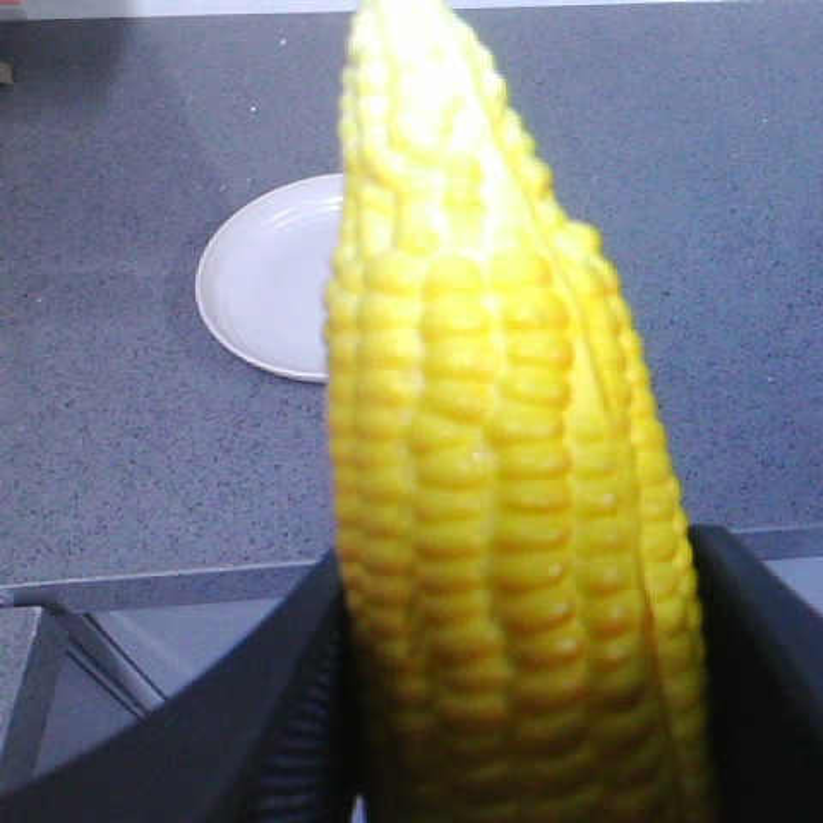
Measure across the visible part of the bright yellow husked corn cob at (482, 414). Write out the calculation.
Actual size ~ 3.9 cm
Edge pixels: (329, 425), (652, 402)
Size in the image = sqrt((652 - 329)**2 + (425 - 402)**2) = 324 px
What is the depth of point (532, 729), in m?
0.09
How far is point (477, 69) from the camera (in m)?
0.10
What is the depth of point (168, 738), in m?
0.07
